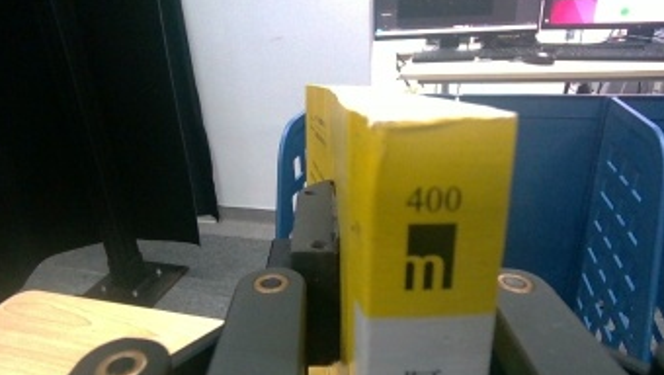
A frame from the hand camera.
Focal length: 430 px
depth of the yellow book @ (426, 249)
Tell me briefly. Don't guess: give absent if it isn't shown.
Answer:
Approximately 5 cm.
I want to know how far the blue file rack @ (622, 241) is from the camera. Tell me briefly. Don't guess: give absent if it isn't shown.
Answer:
Roughly 20 cm.
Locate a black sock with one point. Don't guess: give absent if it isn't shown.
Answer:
absent
